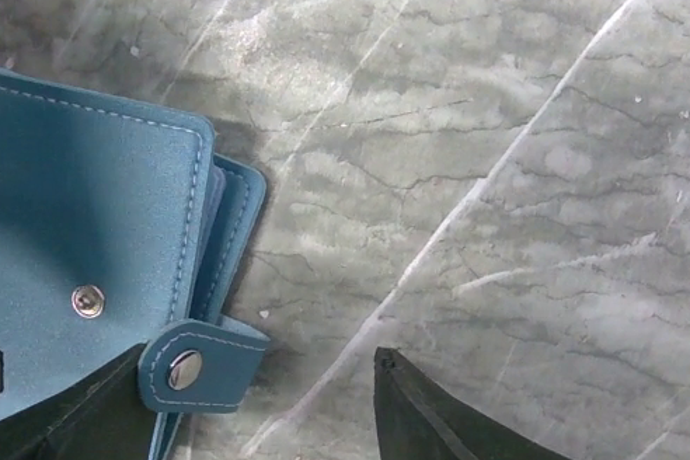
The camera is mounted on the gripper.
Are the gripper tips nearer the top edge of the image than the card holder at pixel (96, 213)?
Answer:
no
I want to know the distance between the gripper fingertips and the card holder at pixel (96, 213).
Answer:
53 millimeters
